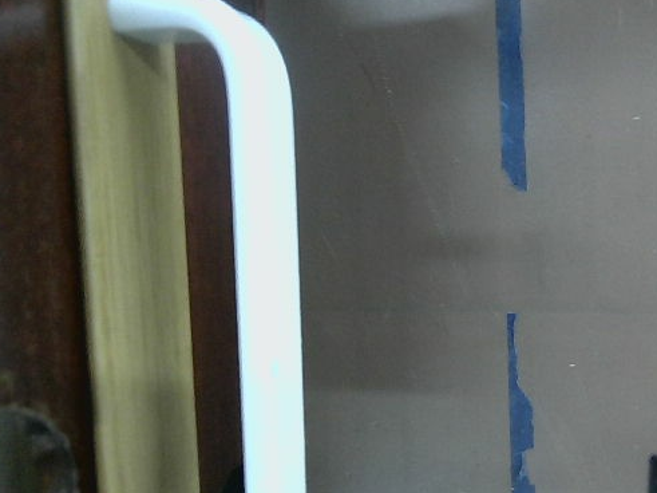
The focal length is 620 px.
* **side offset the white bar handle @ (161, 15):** Left: 0.06 meters
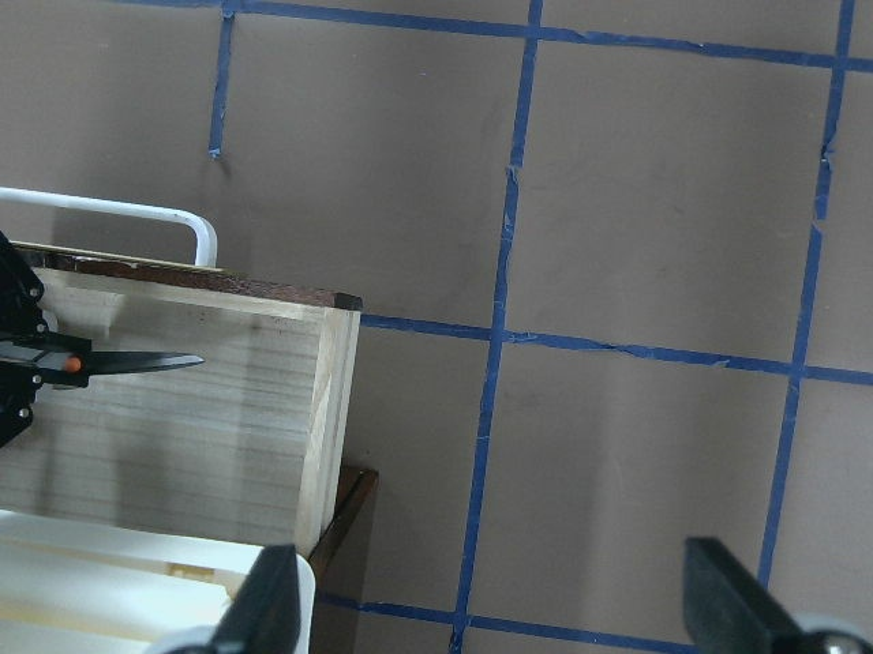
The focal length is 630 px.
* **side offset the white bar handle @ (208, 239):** Left: 0.15 meters
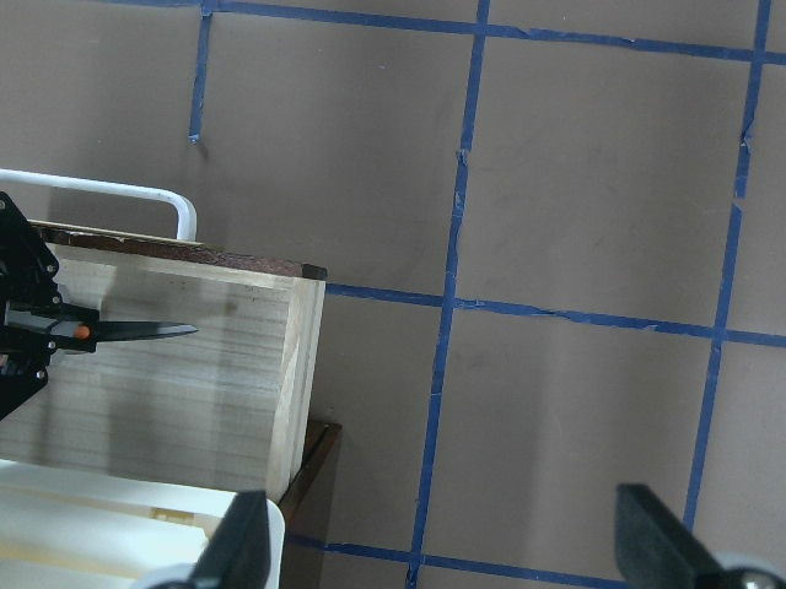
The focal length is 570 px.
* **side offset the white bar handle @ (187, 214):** Left: 0.15 meters
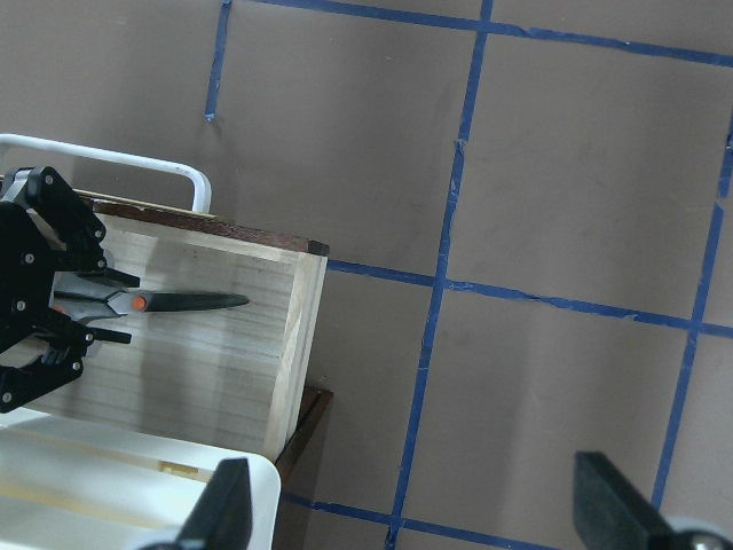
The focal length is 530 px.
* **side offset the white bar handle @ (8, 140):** Left: 0.27 meters
